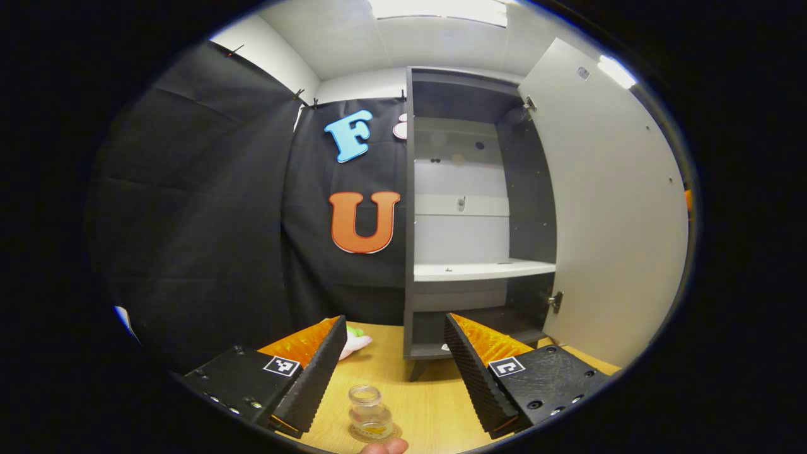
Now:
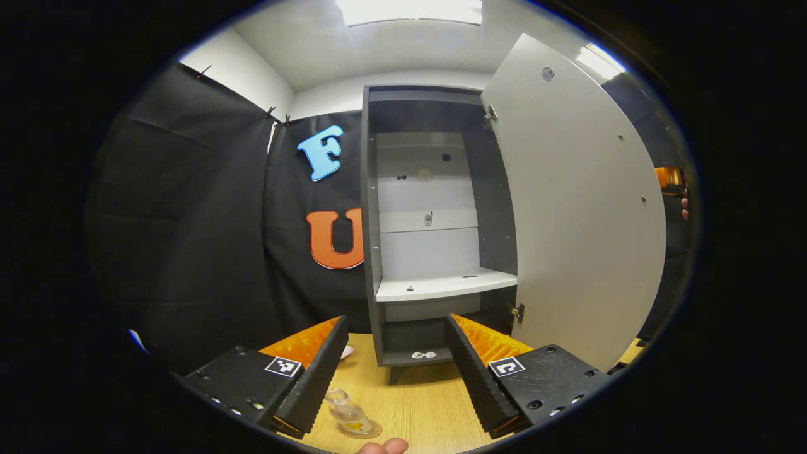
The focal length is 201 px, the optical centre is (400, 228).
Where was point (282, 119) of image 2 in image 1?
[309, 102]
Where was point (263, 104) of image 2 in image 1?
[292, 86]
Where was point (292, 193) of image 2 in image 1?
[315, 174]
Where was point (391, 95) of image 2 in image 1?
[433, 78]
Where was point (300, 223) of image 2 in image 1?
[322, 203]
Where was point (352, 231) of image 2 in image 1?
[377, 215]
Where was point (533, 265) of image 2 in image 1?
[572, 252]
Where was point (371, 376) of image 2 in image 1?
[388, 371]
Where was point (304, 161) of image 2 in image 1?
[331, 143]
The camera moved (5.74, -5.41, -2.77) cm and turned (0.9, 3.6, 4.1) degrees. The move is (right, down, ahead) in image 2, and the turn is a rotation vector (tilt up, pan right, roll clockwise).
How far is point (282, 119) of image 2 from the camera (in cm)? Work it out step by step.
Match in image 1: (309, 102)
Lens distortion: too large to triangulate
Estimated depth ≈ 91.5 cm
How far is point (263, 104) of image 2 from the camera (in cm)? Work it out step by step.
Match in image 1: (292, 86)
Lens distortion: too large to triangulate
Estimated depth ≈ 105.2 cm
